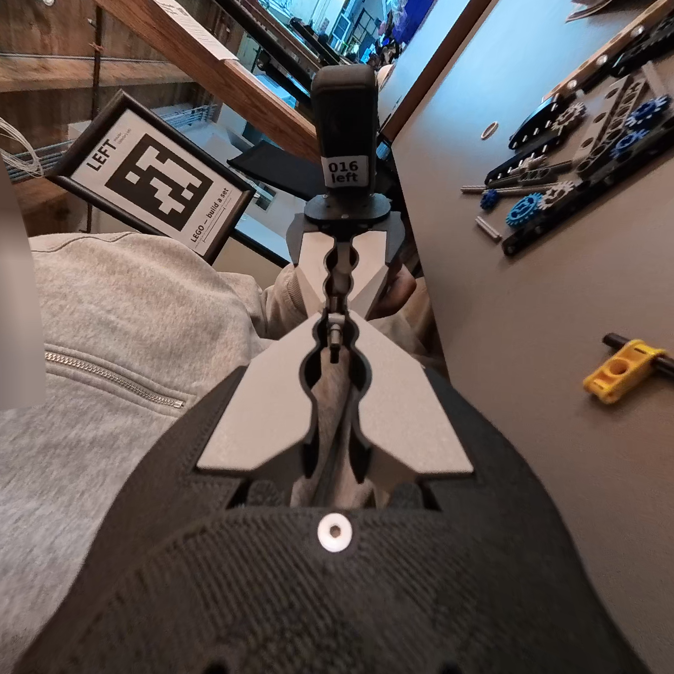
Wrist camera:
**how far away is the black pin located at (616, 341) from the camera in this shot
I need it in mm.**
100 mm.

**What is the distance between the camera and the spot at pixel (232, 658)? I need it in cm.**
3.7 cm from the camera.

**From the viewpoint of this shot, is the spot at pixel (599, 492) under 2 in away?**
No.

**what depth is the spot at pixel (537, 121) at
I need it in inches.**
Around 7.9 in.

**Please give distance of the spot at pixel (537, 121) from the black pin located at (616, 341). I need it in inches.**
About 7.5 in, straight-line.

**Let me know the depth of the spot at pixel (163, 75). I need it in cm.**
Estimated at 360.2 cm.

